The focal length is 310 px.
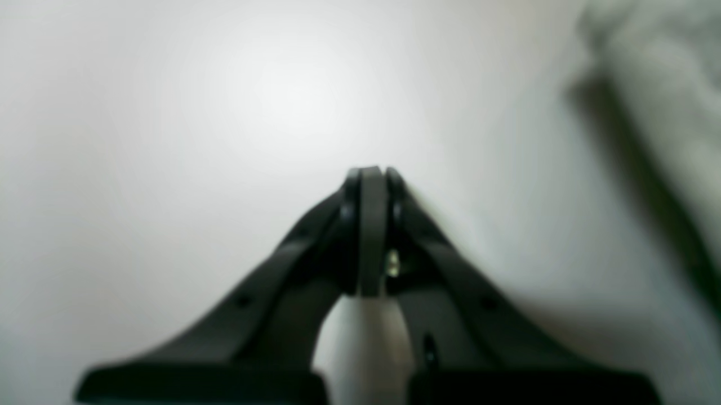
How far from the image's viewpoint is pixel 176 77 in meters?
0.120

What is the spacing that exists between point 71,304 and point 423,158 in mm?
161

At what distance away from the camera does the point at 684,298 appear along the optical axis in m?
0.104

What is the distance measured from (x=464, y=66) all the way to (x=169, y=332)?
6.23 inches

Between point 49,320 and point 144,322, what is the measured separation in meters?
0.045

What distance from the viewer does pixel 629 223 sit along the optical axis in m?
0.106

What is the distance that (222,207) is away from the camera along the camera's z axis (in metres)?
0.122

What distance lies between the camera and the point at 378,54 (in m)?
0.113

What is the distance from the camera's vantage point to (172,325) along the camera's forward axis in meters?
0.127

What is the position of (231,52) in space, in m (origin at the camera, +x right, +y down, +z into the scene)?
(-0.052, -0.059, 0.118)

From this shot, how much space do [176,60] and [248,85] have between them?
0.104 ft

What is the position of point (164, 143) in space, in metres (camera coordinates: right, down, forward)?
(-0.081, -0.025, 0.122)

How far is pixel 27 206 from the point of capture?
13.0cm

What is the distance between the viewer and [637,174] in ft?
0.344

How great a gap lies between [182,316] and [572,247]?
0.154 metres

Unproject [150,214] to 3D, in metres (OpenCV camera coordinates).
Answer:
(-0.088, 0.004, 0.124)

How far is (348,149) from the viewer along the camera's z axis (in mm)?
116

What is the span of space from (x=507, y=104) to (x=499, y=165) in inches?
0.86
